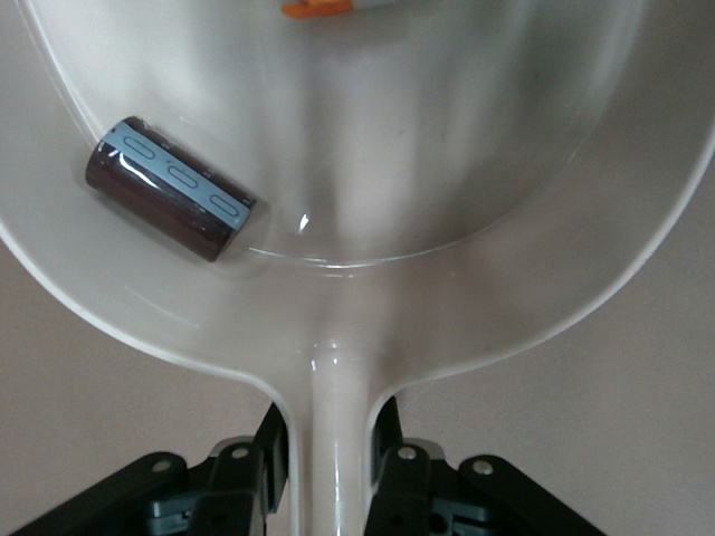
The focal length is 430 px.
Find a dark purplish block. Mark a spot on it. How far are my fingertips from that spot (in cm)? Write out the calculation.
Where the fingertips would meet: at (333, 436), depth ≈ 16.4 cm
Dark purplish block: at (170, 189), depth ≈ 15.7 cm
Forward = object depth − fingertip depth = 15.7 − 16.4 = -0.7 cm
Right of the fingertips ≈ -5.9 cm
Down from the fingertips ≈ -9.3 cm
Distance = √(forward² + right² + down²) = √((-0.7)² + (-5.9)² + (-9.3)²) = 11.0 cm
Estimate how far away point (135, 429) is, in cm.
23.0
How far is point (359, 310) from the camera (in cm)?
16.7
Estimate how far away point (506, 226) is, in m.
0.17
